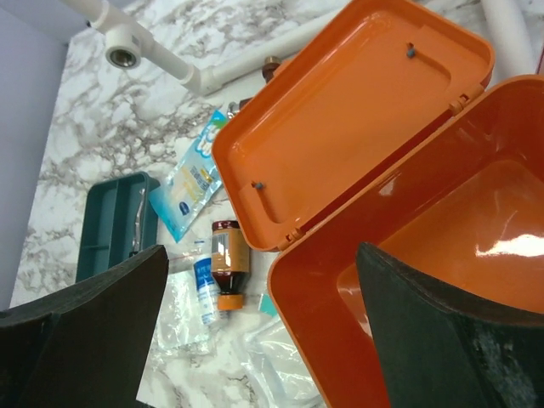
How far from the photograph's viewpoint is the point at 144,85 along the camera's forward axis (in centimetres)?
59.8

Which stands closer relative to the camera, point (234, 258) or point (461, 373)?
point (461, 373)

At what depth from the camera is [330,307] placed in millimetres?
306

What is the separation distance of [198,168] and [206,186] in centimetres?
3.0

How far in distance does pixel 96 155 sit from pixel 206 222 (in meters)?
0.323

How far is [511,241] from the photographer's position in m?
0.275

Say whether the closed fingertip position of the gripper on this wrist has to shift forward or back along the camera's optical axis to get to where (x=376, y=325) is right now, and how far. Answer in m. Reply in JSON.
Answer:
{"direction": "back", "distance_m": 0.031}

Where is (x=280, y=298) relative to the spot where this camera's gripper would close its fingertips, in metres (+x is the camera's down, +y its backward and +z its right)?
(0.048, -0.095, 0.011)

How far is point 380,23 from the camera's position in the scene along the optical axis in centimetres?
29.5

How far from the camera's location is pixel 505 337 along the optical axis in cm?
5.2

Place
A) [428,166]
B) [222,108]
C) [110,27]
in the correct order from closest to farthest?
1. [428,166]
2. [110,27]
3. [222,108]

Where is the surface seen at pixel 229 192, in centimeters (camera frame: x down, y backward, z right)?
(-1.2, -30.7, -4.1)

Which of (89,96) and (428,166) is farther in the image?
(89,96)

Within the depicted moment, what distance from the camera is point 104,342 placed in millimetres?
92

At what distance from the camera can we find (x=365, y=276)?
0.131m

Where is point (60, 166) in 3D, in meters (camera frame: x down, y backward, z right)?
(-0.083, -0.690, -0.446)

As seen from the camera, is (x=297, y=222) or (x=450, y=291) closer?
(x=450, y=291)

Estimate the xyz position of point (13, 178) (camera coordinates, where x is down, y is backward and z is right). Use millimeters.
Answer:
(-60, -733, -581)

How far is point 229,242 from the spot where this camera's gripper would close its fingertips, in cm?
23.1

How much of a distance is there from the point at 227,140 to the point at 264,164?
0.185 feet

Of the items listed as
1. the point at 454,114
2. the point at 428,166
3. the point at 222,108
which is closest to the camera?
the point at 454,114

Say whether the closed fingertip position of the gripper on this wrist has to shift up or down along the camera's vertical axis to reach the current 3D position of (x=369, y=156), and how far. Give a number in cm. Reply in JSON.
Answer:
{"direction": "up", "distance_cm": 5.7}

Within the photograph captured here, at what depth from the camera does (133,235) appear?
20.44 inches

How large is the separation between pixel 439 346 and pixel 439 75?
232 mm

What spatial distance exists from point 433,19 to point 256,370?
1.194 ft

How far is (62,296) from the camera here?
3.46 inches

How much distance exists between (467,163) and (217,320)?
0.300 meters
